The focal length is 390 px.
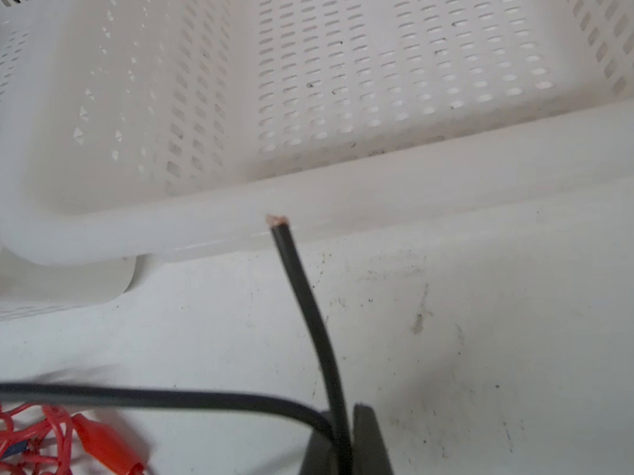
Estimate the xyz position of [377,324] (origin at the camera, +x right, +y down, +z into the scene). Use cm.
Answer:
(2.9, 3.8, 18.6)

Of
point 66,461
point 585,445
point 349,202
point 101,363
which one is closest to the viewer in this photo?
point 349,202

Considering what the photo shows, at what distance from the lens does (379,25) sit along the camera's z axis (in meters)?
0.246

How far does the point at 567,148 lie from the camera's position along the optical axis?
8.3cm

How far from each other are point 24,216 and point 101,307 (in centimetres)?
13.2

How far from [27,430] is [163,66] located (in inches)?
6.97

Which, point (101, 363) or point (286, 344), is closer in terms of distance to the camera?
point (286, 344)

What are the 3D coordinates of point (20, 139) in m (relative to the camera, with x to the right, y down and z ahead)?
(-0.093, -0.030, 0.129)

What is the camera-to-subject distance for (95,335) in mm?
230

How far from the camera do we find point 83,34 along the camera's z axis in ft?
0.503

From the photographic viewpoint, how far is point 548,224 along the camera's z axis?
7.01 inches

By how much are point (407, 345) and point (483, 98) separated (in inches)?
5.16

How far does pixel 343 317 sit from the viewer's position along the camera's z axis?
0.192 metres

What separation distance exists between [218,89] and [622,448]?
246 mm

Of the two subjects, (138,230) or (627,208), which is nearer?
(138,230)

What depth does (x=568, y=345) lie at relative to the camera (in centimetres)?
16.0

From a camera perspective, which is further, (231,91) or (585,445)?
(231,91)

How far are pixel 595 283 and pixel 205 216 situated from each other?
16.3 centimetres

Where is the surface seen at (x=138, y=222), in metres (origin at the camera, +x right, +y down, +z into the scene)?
(-0.046, -0.004, 0.106)

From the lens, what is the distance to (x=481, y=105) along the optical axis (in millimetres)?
203

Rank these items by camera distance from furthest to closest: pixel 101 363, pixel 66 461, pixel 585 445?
pixel 101 363, pixel 66 461, pixel 585 445

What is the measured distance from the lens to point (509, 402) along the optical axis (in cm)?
16.0

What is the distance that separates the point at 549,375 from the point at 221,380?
14.7 cm
